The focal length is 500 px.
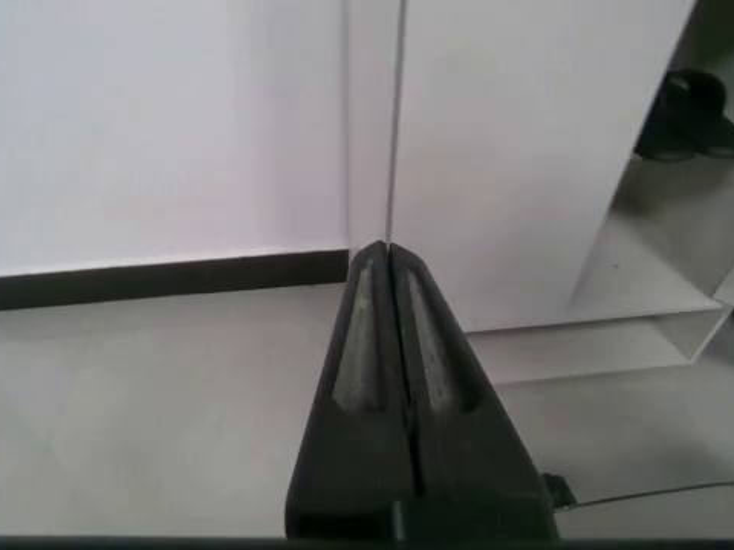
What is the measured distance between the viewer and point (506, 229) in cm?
48.1

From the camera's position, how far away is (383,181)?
1.418ft

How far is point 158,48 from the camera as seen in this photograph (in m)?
0.529

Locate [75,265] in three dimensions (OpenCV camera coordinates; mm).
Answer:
(-410, -14, 684)

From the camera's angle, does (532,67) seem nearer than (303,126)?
Yes

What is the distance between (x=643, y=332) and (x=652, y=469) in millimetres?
205

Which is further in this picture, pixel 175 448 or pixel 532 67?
pixel 175 448

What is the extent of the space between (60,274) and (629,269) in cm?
77.0

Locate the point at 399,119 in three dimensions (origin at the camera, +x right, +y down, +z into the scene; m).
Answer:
(0.025, -0.119, 0.387)

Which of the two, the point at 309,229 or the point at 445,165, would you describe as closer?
the point at 445,165

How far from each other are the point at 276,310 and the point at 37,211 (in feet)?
1.104

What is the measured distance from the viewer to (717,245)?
610mm

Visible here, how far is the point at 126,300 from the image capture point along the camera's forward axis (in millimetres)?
717

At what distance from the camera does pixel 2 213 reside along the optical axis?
0.619 metres

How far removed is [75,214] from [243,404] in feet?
1.089

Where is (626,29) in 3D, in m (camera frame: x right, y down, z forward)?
(0.194, -0.184, 0.381)

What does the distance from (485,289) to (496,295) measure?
0.056 feet

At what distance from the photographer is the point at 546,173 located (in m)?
0.449

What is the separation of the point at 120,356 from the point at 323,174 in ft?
1.192

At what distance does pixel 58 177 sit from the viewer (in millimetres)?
602

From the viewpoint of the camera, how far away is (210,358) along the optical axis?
0.657 metres
